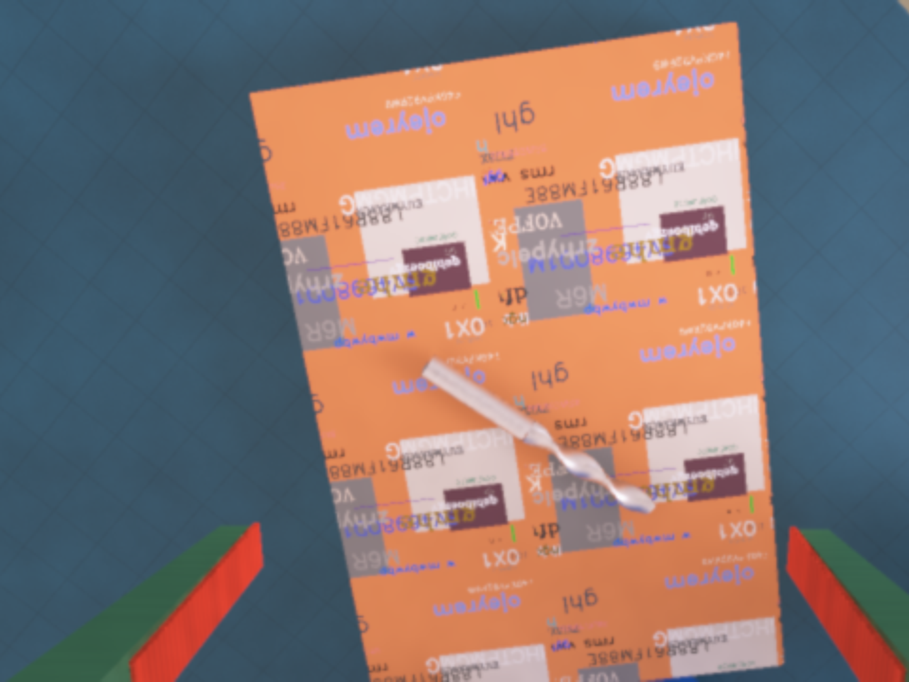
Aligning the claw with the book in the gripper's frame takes 1.2 cm right and 3.2 cm up.
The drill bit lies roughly 8.8 cm from the fingertips.
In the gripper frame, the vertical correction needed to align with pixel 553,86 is 10.4 cm up.
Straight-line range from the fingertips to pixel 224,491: 17.3 cm.
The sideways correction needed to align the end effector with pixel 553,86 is 0.7 cm right.
